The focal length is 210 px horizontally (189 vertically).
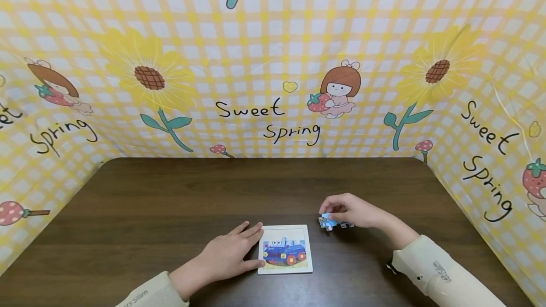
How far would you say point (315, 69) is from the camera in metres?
0.45

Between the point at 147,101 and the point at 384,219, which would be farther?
the point at 147,101

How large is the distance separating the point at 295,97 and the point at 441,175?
490 mm

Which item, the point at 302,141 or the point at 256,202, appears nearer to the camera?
the point at 256,202

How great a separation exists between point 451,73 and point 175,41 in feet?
1.95

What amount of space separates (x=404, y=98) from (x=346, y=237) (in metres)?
0.40

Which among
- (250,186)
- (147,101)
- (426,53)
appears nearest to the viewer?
(426,53)

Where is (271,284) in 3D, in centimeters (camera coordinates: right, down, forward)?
(-0.2, 27.8, 40.5)

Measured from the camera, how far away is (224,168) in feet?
2.18

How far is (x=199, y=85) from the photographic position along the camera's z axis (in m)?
0.46

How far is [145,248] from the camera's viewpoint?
46.8 centimetres

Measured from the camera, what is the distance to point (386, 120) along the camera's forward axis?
56.4cm

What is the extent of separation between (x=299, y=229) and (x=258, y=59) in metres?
0.42

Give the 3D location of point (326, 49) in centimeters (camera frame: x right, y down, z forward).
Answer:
(10.7, -22.9, 42.0)

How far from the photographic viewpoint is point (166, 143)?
0.63 m

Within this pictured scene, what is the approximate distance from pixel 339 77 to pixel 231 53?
0.24 metres

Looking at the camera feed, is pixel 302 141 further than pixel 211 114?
Yes

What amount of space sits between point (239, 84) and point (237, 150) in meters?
0.25

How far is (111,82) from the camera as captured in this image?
487mm

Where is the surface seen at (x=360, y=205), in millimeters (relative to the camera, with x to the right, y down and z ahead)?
(172, 112, 409)

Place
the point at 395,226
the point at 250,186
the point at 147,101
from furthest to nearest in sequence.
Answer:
the point at 250,186 > the point at 147,101 > the point at 395,226

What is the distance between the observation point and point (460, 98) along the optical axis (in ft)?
1.67

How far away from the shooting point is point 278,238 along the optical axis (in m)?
0.47
